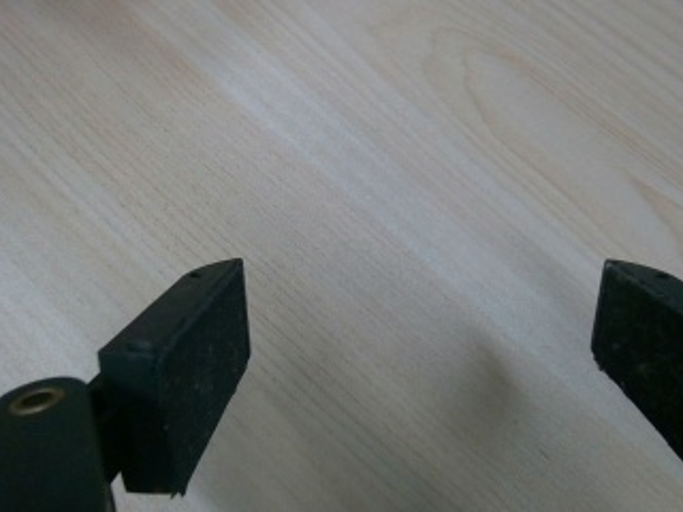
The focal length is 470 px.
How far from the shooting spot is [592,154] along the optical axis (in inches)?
5.71

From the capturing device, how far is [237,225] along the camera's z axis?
0.433 ft

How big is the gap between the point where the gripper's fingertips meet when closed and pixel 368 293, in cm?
2.0

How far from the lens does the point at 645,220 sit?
0.454 feet

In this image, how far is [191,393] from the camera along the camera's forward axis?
7.2 cm

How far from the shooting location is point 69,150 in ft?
0.45

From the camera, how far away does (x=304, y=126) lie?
143 millimetres

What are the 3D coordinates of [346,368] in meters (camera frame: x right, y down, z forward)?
(0.002, 0.029, 0.121)

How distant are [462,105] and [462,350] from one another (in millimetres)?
79

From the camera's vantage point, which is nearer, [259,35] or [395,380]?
[395,380]

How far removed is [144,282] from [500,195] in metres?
0.10

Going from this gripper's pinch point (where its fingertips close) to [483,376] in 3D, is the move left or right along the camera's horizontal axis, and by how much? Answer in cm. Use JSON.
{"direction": "right", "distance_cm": 1.9}

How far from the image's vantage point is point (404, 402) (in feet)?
0.39

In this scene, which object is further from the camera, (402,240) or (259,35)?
(259,35)

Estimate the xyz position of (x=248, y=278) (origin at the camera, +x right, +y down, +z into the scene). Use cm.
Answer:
(-2.5, 0.6, 12.7)

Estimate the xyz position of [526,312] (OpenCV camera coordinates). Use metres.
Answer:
(0.052, 0.016, 0.127)

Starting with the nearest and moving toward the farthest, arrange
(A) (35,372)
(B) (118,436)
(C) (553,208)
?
(B) (118,436)
(A) (35,372)
(C) (553,208)

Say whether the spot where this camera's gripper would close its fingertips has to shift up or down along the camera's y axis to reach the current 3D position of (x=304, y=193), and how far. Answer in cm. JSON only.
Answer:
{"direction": "up", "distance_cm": 2.5}

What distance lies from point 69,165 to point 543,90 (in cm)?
14.8

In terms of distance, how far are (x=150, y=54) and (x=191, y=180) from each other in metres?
0.05

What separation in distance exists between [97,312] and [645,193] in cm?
16.5

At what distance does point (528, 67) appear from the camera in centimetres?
15.5

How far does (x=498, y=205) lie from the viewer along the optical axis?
13.8 cm

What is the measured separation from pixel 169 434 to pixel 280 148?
9.3cm

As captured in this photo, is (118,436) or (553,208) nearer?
(118,436)

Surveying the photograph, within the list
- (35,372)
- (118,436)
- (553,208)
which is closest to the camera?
(118,436)

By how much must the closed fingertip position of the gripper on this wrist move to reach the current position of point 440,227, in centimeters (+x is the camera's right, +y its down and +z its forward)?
(1.1, -1.5, 2.3)
